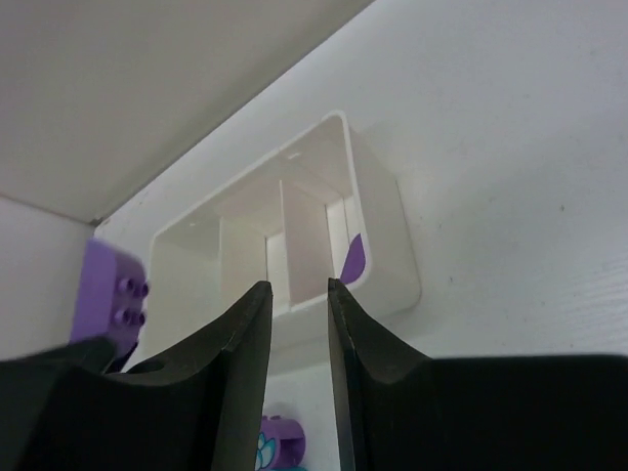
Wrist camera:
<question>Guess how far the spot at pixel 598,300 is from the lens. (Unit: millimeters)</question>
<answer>The spot at pixel 598,300 sits about 237 millimeters away.</answer>
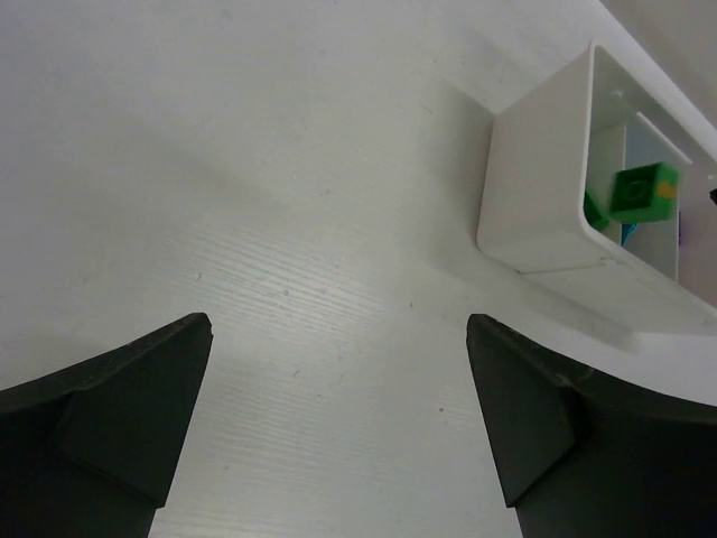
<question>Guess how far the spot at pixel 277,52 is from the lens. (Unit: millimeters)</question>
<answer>The spot at pixel 277,52 sits about 264 millimeters away.</answer>
